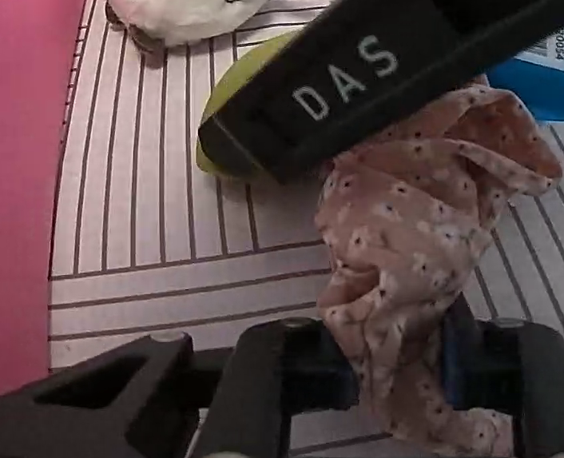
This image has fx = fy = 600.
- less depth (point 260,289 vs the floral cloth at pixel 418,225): The floral cloth at pixel 418,225.
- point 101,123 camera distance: 8.5 inches.
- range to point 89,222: 7.5 inches.
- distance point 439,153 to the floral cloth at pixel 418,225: 0.7 inches.
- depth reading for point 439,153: 4.5 inches.
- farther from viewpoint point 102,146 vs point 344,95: Point 102,146.
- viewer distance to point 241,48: 9.3 inches.
